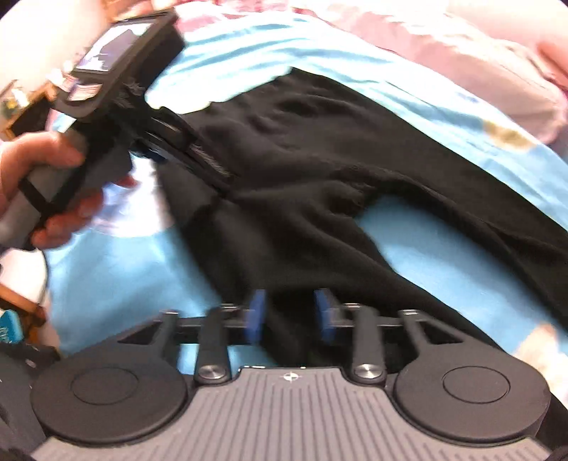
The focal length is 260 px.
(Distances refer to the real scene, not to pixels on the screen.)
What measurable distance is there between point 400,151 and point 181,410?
0.307 metres

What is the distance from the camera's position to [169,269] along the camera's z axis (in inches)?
8.39

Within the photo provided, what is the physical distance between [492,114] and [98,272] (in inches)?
22.83

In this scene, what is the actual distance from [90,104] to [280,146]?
21.5 cm

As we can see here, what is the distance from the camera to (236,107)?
34.5 centimetres

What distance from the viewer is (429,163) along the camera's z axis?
0.873 feet

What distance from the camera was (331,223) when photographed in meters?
0.216

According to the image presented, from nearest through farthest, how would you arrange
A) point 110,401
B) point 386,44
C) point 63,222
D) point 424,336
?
point 110,401
point 424,336
point 63,222
point 386,44

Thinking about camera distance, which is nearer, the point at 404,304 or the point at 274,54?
the point at 404,304

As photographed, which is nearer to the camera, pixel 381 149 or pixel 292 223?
pixel 292 223

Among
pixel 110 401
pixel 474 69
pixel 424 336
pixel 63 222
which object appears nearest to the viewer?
pixel 110 401

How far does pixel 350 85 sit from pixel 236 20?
437 mm

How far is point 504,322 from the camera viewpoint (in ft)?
0.567

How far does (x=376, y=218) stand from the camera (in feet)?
0.783

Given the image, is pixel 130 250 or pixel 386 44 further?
pixel 386 44

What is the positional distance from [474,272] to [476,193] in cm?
9.6

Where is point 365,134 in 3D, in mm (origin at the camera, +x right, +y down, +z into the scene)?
(91, -119, 296)

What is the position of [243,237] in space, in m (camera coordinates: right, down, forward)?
(-0.039, 0.003, 0.221)

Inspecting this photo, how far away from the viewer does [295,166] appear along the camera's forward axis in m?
0.264

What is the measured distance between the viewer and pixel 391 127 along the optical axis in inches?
11.86

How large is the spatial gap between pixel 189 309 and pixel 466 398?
0.635 ft

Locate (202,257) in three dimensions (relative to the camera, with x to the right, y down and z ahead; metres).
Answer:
(-0.074, 0.021, 0.218)

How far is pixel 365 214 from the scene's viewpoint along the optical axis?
0.794ft
